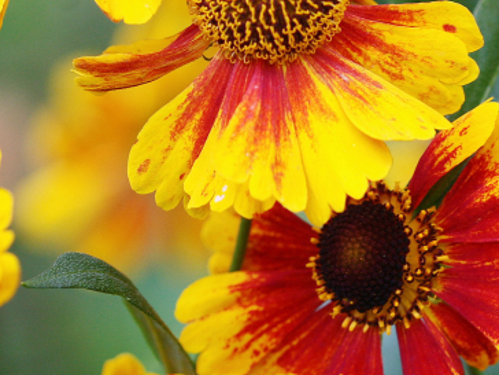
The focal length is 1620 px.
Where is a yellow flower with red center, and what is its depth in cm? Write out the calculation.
Pixel: (291, 63)
Edge pixels: (129, 171), (455, 3)
Apparent span = √((455 − 129)² + (171 − 3)²) = 367 px
Physical span ≈ 4.2 cm
Distance = focal length × physical span / apparent span = 1620 × 4.2 / 367 = 18.5 cm
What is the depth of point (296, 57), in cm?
18.6
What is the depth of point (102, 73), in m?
0.181
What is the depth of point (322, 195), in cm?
17.1
